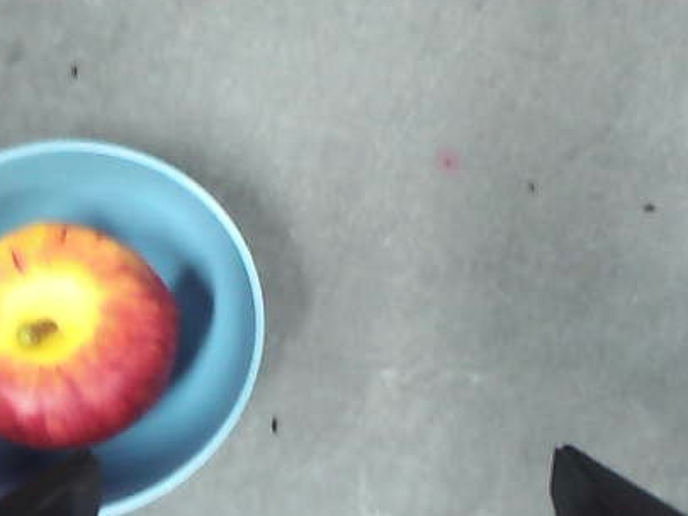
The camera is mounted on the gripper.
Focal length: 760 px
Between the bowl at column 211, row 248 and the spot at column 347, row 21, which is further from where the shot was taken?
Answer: spot at column 347, row 21
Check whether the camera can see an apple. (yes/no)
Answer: yes
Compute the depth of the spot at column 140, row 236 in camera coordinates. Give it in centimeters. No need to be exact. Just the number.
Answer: 29
